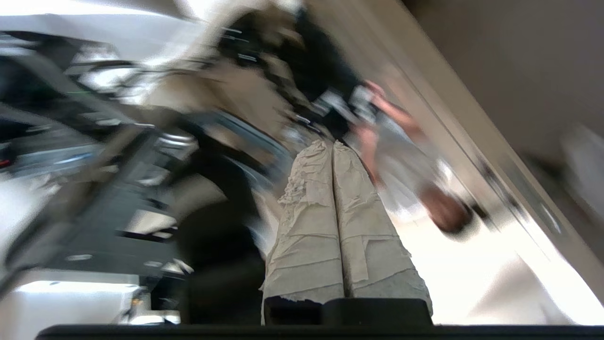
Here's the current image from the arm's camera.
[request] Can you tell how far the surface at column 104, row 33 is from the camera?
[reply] 62.0 centimeters
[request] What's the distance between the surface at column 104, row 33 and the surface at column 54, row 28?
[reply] 8.4 centimeters
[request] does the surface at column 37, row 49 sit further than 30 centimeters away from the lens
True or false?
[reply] true
